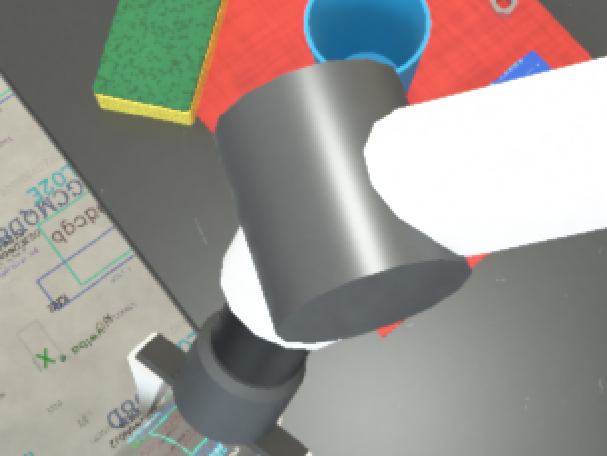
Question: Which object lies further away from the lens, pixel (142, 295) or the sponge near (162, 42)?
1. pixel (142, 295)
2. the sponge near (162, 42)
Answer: 1

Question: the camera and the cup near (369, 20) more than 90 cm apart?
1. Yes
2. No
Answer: 1

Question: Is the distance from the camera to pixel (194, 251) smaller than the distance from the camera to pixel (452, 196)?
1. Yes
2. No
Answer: 2

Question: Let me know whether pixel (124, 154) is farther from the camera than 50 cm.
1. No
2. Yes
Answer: 2

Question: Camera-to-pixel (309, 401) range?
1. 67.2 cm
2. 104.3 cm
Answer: 2

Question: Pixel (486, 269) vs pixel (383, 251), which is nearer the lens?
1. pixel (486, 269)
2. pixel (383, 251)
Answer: 2

